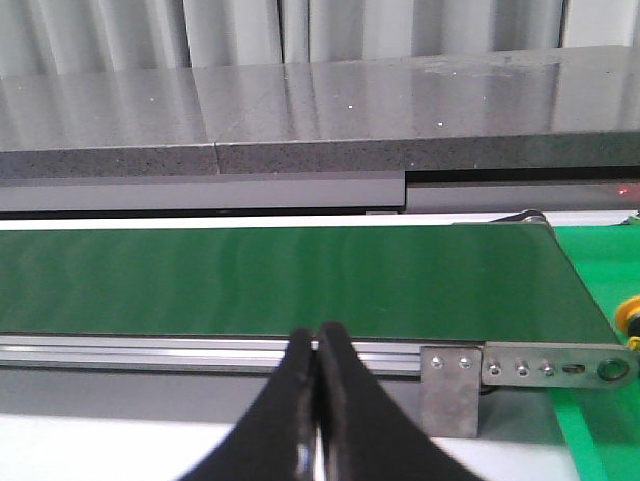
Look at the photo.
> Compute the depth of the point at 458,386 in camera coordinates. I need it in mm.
Close to 299 millimetres.
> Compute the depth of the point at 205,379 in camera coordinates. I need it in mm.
Close to 384 millimetres.
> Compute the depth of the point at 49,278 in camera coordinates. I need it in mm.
Close to 396 millimetres.
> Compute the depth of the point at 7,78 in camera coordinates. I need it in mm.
Close to 1092 millimetres.
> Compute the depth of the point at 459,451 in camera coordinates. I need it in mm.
Close to 312 millimetres.
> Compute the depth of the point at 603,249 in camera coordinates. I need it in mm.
Close to 471 millimetres.
